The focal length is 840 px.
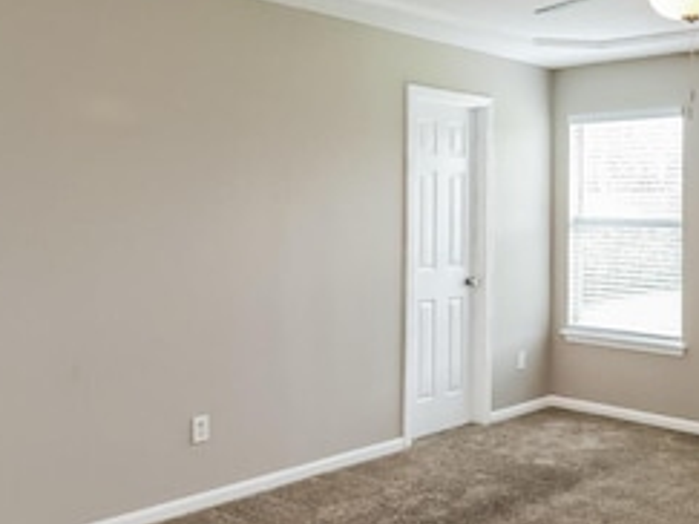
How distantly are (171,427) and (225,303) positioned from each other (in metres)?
0.63

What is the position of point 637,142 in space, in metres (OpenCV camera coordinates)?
(2.01, -0.84, 5.60)

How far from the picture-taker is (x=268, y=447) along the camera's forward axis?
4674mm

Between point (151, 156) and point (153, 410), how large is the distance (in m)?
1.17

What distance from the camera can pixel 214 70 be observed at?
4.36 meters

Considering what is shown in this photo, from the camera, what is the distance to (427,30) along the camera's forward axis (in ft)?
16.6

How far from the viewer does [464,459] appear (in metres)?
4.97

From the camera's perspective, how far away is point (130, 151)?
163 inches

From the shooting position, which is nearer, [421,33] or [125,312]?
[125,312]

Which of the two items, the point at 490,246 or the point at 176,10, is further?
the point at 490,246

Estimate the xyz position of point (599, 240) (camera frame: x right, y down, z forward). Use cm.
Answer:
(182, -15, 589)

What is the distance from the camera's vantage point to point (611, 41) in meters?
5.16

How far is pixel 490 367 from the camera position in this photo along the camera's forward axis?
225 inches

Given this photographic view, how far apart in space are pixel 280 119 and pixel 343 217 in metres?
0.67

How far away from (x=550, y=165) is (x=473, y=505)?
9.24 ft

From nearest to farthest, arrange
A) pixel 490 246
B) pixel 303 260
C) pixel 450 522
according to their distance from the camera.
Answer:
pixel 450 522
pixel 303 260
pixel 490 246

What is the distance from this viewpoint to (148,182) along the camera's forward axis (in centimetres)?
421

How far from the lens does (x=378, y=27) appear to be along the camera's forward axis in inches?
197

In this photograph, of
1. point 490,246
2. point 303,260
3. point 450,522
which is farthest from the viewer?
point 490,246

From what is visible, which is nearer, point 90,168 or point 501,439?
point 90,168

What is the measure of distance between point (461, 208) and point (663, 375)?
5.83ft

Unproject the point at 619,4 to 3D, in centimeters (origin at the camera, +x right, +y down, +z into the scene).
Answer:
(141, -136, 418)

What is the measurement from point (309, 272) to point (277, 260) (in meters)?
0.21
